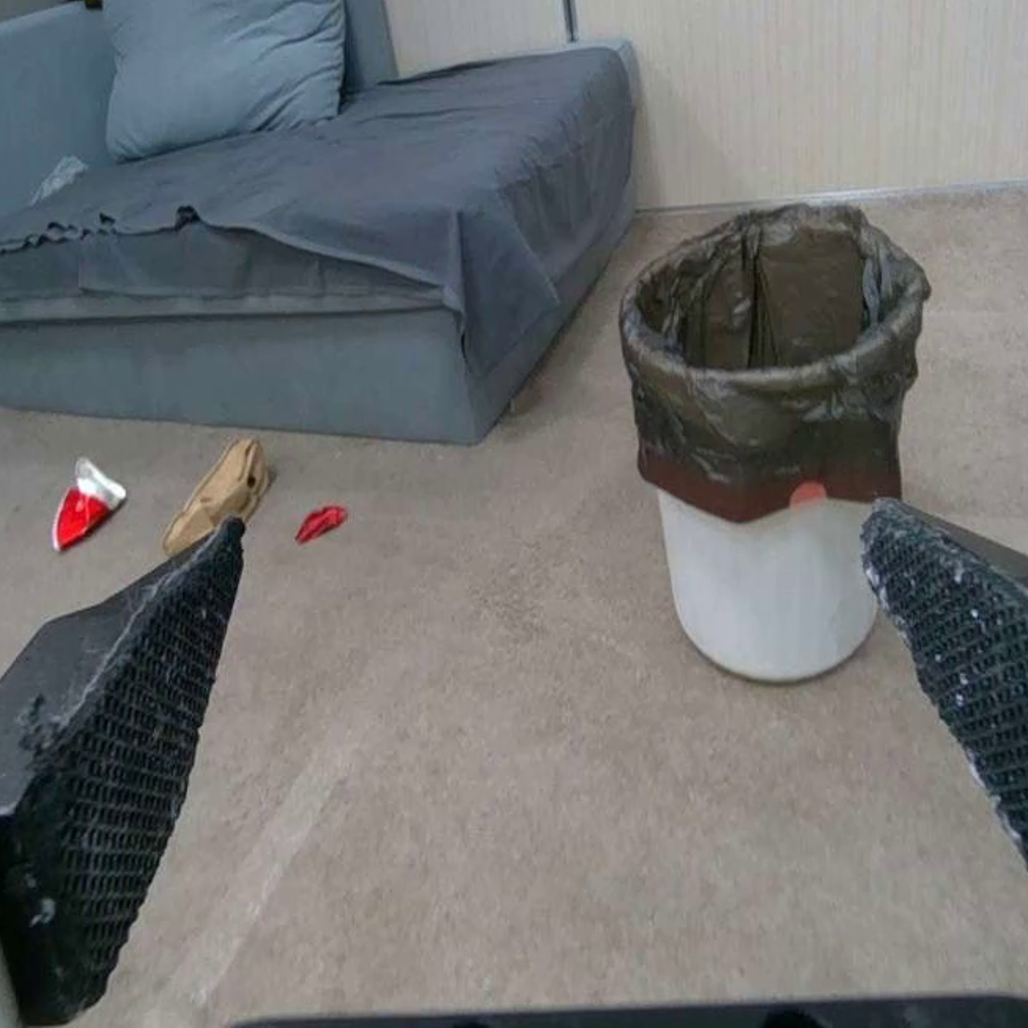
[request] Does the trash bin located at [770, 332] have a width larger than 10 inches? (yes/no)
[reply] No
[request] Estimate the camera's range to the trash bin located at [770, 332]. Measure in inches.
[reply] 29.4
[request] What's the range from the camera to the small red scrap located at [323, 518] (inches)?
[reply] 39.4
